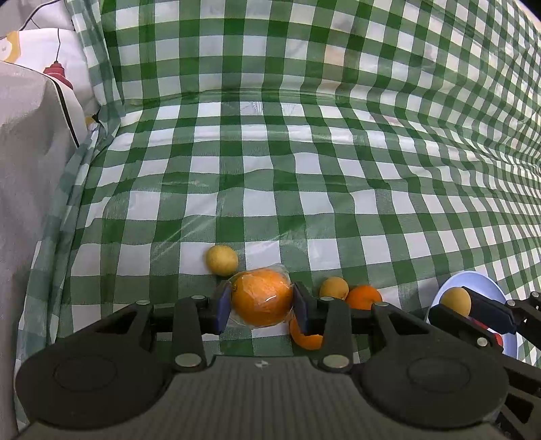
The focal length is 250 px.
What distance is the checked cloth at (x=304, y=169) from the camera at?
11.4 inches

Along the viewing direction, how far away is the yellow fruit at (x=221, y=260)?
8.1 inches

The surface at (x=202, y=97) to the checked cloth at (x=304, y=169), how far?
7.6 inches

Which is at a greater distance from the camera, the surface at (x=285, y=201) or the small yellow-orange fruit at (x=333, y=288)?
the surface at (x=285, y=201)

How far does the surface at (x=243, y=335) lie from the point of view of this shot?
7.6 inches

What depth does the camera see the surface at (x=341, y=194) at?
10.9 inches

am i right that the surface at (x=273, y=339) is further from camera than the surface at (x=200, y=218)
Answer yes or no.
no

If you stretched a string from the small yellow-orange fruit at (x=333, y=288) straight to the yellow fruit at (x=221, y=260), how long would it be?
3.9 inches

